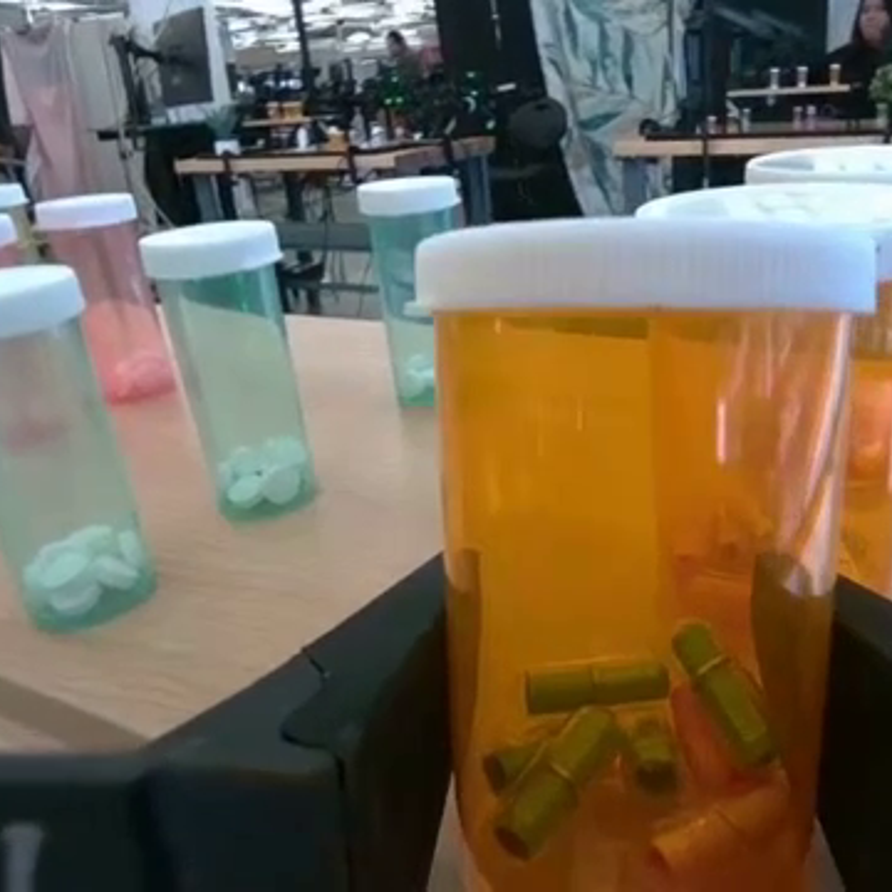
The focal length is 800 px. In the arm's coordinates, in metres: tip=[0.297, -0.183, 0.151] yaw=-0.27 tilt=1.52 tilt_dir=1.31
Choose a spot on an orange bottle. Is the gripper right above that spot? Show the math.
Orange bottle: at (645, 558)
Where the gripper would land: (638, 718)
Error right in the picture ≈ 0.001 m
Error up in the picture ≈ -0.030 m (measured parallel to the ground, though from here the point appears above the landing spot)
Picture right, in the arm's axes = (cos(yaw), sin(yaw)) = (cos(-0.27), sin(-0.27)) = (0.964, -0.267)
Picture up, in the arm's axes = (-sin(yaw), cos(yaw)) = (0.267, 0.964)
Move = error right · picture right + error up · picture up = 0.001 · (0.964, -0.267) + (-0.030) · (0.267, 0.964) = (-0.007, -0.029) m
Target = tip + move = (0.297, -0.183) + (-0.007, -0.029) = (0.290, -0.212) m
Distance to move = √((-0.007)² + (-0.029)²) = 0.030 m
Lined up (within 0.02 m)? 0.030 ≥ 0.02, so no
